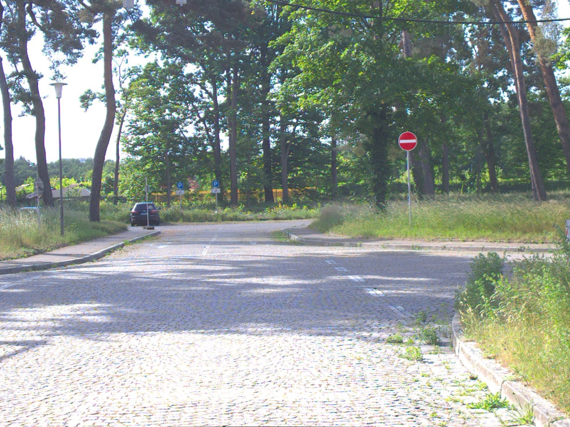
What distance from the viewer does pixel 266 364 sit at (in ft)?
36.1

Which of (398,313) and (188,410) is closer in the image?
(188,410)

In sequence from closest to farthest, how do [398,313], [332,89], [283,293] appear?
[398,313]
[283,293]
[332,89]

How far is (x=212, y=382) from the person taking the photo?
33.1 feet

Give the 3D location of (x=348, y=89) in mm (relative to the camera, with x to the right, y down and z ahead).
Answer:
(2242, -4365, 43210)

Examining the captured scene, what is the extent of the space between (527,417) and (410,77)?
3251 centimetres

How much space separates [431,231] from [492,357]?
88.9 ft

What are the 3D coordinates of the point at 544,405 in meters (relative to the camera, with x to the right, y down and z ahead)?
(1.76, 1.29, 8.32)

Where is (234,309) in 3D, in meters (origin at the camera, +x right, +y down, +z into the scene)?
(-0.67, 1.26, 16.12)

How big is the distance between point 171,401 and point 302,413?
105cm

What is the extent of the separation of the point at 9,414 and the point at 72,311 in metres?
7.93

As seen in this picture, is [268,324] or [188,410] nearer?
[188,410]

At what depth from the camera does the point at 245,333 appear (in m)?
13.4

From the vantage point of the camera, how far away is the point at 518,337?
33.3ft

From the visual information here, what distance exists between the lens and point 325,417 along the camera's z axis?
27.6 feet

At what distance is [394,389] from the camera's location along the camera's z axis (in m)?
9.67

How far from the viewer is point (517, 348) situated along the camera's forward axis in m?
10.00

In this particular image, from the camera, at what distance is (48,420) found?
845cm

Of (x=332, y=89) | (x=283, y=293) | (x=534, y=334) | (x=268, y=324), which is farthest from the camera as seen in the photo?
(x=332, y=89)

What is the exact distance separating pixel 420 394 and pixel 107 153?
50735mm

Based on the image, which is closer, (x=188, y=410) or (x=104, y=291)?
(x=188, y=410)

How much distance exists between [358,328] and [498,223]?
2210 centimetres

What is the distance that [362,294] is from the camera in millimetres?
18280
